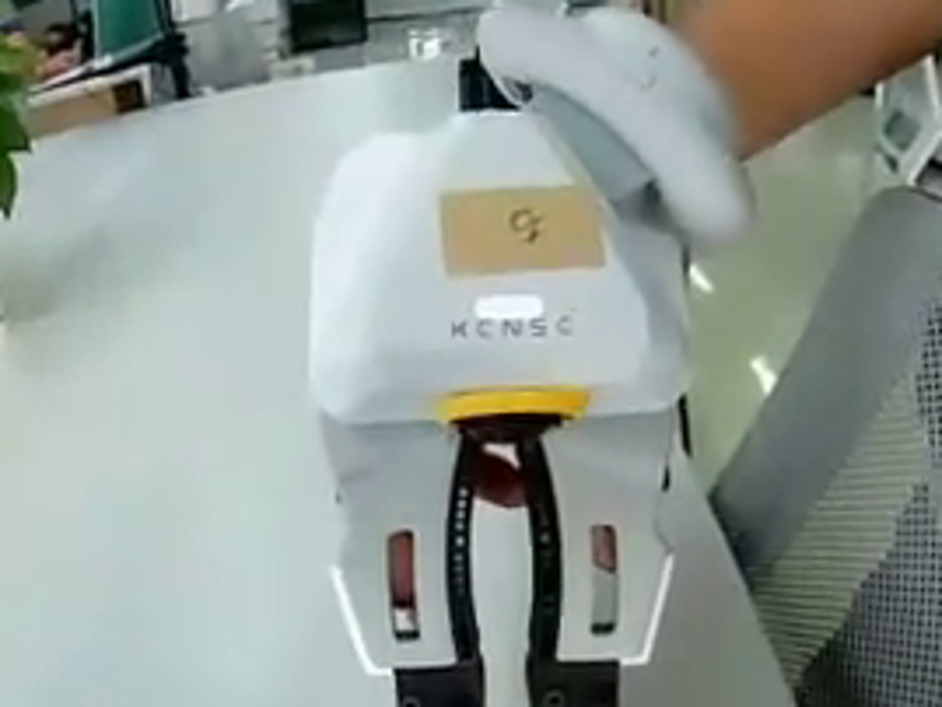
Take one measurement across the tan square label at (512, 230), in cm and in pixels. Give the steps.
Real size ≈ 2.4 cm
Opposite edges: (441, 235), (599, 224)
Size in the image = √((599 - 441)² + (235 - 224)²) = 158 px
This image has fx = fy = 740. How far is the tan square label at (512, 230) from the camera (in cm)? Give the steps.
Depth = focal length · real size / size in the image = 740 · 2.4 / 158 = 11.2 cm
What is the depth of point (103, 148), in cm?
115.4
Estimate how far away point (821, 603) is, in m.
0.282
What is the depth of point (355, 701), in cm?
25.2
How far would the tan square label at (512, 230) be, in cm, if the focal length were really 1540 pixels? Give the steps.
Depth = focal length · real size / size in the image = 1540 · 2.4 / 158 = 23.4 cm
